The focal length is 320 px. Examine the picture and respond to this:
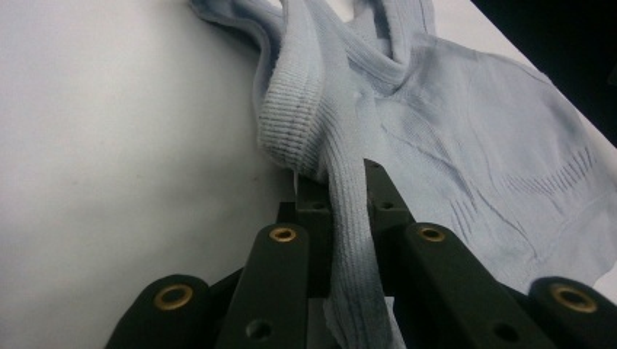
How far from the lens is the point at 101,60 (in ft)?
0.52

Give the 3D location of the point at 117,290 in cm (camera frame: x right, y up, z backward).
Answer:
(-6.9, -4.1, -11.2)

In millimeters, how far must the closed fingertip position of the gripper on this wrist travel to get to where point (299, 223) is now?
33

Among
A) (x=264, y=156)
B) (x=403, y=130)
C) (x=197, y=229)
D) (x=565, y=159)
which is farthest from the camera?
(x=565, y=159)

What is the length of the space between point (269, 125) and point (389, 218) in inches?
1.77

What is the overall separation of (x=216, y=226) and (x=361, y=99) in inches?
4.81

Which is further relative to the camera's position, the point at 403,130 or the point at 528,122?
the point at 528,122

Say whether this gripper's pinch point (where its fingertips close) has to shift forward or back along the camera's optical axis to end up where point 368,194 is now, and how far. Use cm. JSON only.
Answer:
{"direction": "back", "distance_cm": 2.3}

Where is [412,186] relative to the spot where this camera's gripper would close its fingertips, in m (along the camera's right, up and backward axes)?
(0.053, 0.000, -0.077)

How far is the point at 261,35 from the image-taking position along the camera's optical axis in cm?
18.1

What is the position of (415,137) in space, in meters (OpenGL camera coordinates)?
(0.070, 0.025, -0.207)

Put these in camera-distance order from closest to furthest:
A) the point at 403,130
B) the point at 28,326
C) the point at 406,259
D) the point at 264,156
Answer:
the point at 406,259 < the point at 28,326 < the point at 264,156 < the point at 403,130

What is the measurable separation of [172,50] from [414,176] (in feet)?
0.53

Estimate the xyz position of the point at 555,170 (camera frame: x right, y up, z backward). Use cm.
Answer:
(18.9, 0.3, -24.0)

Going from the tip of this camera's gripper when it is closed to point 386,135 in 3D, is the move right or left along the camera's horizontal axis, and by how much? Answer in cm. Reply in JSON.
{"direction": "right", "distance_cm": 4.0}

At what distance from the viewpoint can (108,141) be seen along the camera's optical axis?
5.44 inches

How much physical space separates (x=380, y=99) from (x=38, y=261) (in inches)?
7.67

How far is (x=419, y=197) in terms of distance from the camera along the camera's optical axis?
7.47 inches

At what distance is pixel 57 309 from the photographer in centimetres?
10.4

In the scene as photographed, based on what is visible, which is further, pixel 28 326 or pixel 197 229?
pixel 197 229

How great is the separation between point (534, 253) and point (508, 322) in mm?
200

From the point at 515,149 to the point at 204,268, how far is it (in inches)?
9.17

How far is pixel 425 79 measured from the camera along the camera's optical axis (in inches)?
9.05

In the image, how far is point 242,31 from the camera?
210 mm

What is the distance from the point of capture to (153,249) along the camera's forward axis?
0.12m

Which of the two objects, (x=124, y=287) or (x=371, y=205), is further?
(x=124, y=287)

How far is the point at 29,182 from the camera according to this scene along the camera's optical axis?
0.12 m
